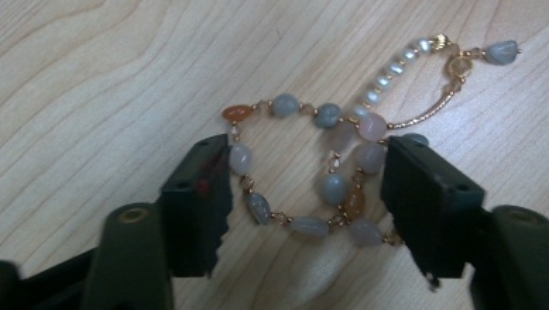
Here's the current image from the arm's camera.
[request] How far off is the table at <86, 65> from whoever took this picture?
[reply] Around 0.113 meters.
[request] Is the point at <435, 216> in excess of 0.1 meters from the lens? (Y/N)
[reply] N.
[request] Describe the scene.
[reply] A beaded bracelet with grey, pale pink and orange-brown beads lies loosely looped on a light wood-grain surface. It has gold-coloured spacers and a row of small pearly beads at the upper right. Two black gripper jaws reach in from the lower left and lower right.
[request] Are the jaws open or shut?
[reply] The jaws are open, with a gap between them.
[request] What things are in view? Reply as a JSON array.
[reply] ["beaded bracelet", "black gripper jaws", "light wood-grain surface"]
